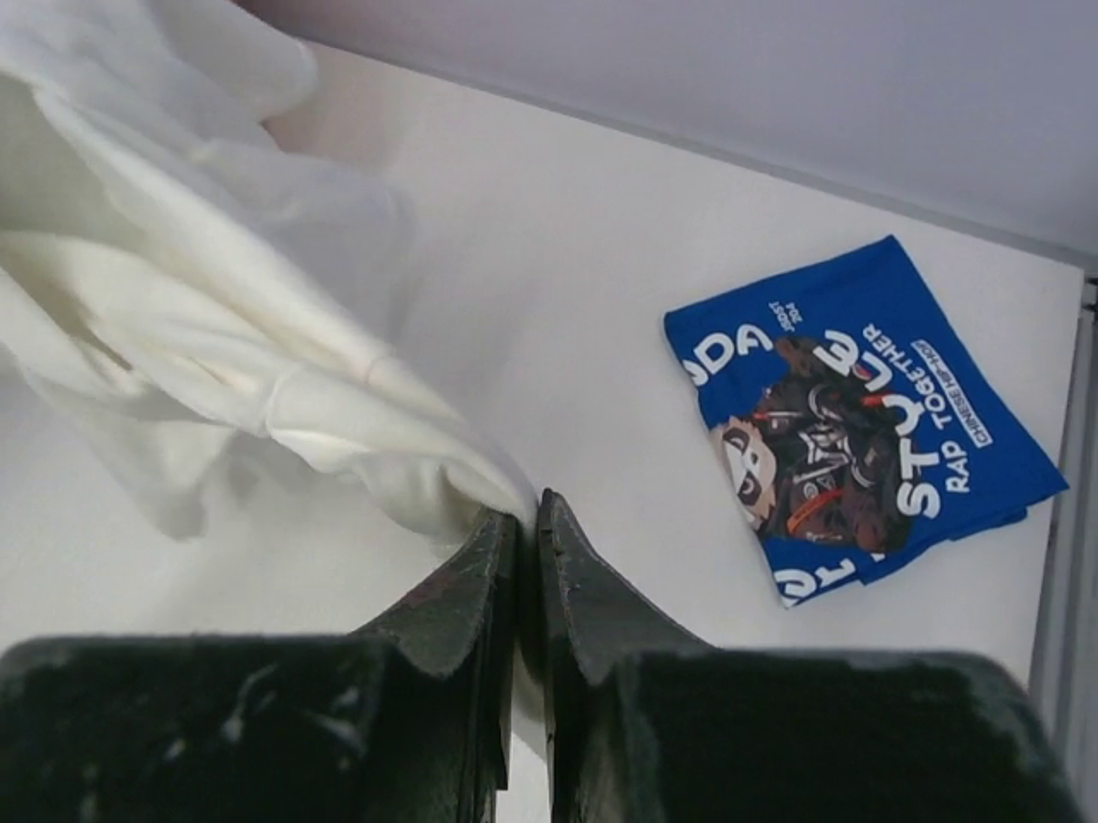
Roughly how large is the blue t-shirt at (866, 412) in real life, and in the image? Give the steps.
True span ≈ 23.7 cm
Edge pixels: (804, 267), (926, 549)
Span in the image = √((926 - 804)² + (549 - 267)²) = 307 px
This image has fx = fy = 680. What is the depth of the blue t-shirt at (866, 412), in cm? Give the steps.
Depth = focal length × true span / span in the image = 680 × 23.7 / 307 = 52.5 cm
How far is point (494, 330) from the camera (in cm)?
57.1
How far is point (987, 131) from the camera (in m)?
0.524
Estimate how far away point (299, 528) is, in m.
0.511
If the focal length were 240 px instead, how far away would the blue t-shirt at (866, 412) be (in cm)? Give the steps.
Depth = focal length × true span / span in the image = 240 × 23.7 / 307 = 18.5 cm
